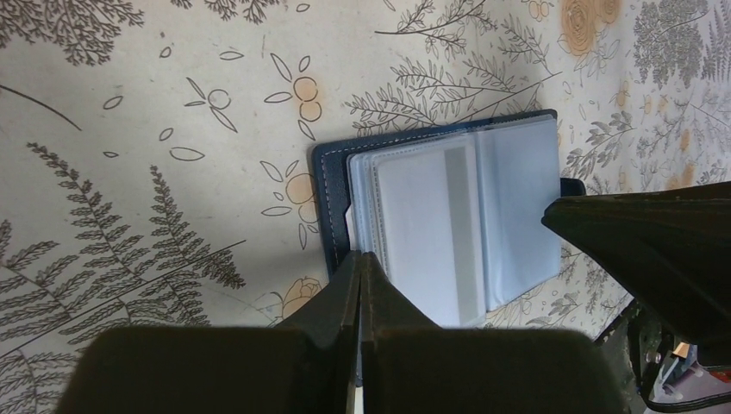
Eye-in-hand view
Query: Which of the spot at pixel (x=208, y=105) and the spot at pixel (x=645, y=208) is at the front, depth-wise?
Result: the spot at pixel (x=208, y=105)
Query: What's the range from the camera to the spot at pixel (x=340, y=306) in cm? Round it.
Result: 9 centimeters
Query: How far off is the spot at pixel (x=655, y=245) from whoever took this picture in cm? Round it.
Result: 15 centimeters
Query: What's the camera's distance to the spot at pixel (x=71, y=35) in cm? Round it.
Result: 10 centimeters
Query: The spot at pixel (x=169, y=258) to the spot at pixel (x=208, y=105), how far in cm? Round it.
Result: 5 centimeters
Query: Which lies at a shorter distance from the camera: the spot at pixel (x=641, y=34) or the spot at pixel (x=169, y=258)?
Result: the spot at pixel (x=169, y=258)
